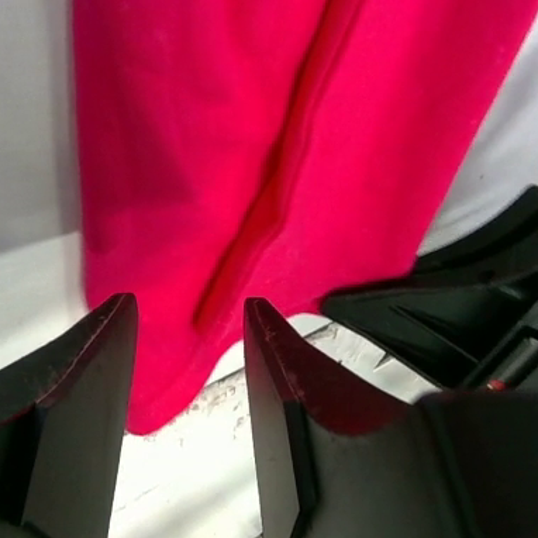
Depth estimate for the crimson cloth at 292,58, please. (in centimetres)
roughly 16.6 cm

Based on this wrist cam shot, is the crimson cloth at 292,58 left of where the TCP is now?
no

